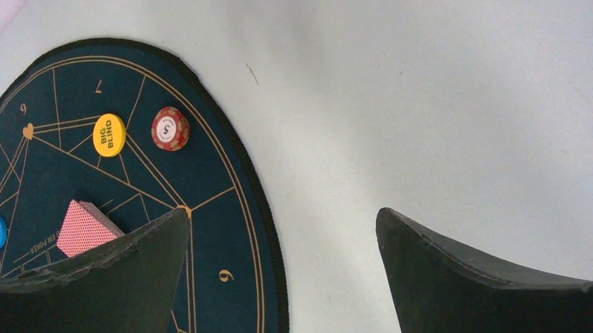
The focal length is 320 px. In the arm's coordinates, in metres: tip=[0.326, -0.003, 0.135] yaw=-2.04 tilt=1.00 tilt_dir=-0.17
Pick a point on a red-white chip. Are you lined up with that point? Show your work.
Red-white chip: at (170, 128)
Going straight down, the gripper lands at: (347, 204)
Error right in the picture ≈ -0.172 m
Error up in the picture ≈ 0.076 m
Picture right, in the arm's axes = (cos(yaw), sin(yaw)) = (cos(-2.04), sin(-2.04)) = (-0.452, -0.892)
Picture up, in the arm's axes = (-sin(yaw), cos(yaw)) = (0.892, -0.452)
Move = error right × picture right + error up × picture up = -0.172 × (-0.452, -0.892) + 0.076 × (0.892, -0.452) = (0.146, 0.119) m
Target = tip + move = (0.326, -0.003) + (0.146, 0.119) = (0.472, 0.116) m
Length of the move = √(0.146² + 0.119²) = 0.188 m
Lined up (within 0.02 m)? 0.188 ≥ 0.02, so no
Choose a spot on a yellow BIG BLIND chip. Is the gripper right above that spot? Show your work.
Yellow BIG BLIND chip: at (109, 134)
Going straight down, the gripper lands at: (347, 204)
Error right in the picture ≈ -0.271 m
Error up in the picture ≈ 0.079 m
Picture right, in the arm's axes = (cos(yaw), sin(yaw)) = (cos(-2.04), sin(-2.04)) = (-0.452, -0.892)
Picture up, in the arm's axes = (-sin(yaw), cos(yaw)) = (0.892, -0.452)
Move = error right × picture right + error up × picture up = -0.271 × (-0.452, -0.892) + 0.079 × (0.892, -0.452) = (0.193, 0.206) m
Target = tip + move = (0.326, -0.003) + (0.193, 0.206) = (0.519, 0.203) m
Length of the move = √(0.193² + 0.206²) = 0.282 m
Lined up (within 0.02 m)? 0.282 ≥ 0.02, so no
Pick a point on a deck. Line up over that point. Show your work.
Deck: at (85, 227)
Going straight down, the gripper lands at: (347, 204)
Error right in the picture ≈ -0.300 m
Error up in the picture ≈ -0.028 m
Picture right, in the arm's axes = (cos(yaw), sin(yaw)) = (cos(-2.04), sin(-2.04)) = (-0.452, -0.892)
Picture up, in the arm's axes = (-sin(yaw), cos(yaw)) = (0.892, -0.452)
Move = error right × picture right + error up × picture up = -0.300 × (-0.452, -0.892) + (-0.028) × (0.892, -0.452) = (0.111, 0.280) m
Target = tip + move = (0.326, -0.003) + (0.111, 0.280) = (0.437, 0.277) m
Length of the move = √(0.111² + 0.280²) = 0.301 m
Already lined up (within 0.02 m)? 0.301 ≥ 0.02, so no
